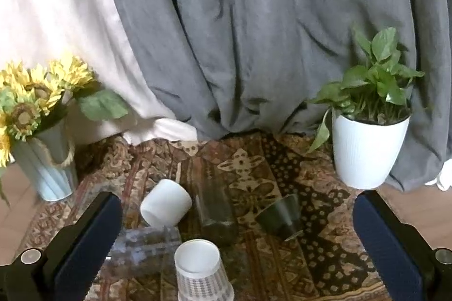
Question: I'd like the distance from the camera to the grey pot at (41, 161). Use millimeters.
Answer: Roughly 460 mm.

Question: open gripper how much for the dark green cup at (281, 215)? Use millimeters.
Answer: Around 63 mm, I'd say.

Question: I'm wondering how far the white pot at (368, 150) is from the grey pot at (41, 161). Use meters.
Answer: Close to 0.572 m.

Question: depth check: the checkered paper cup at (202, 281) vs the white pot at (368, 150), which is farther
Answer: the white pot

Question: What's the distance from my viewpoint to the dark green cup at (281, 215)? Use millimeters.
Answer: That's 407 mm.

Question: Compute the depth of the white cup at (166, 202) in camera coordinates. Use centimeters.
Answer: It's 44.3 cm away.

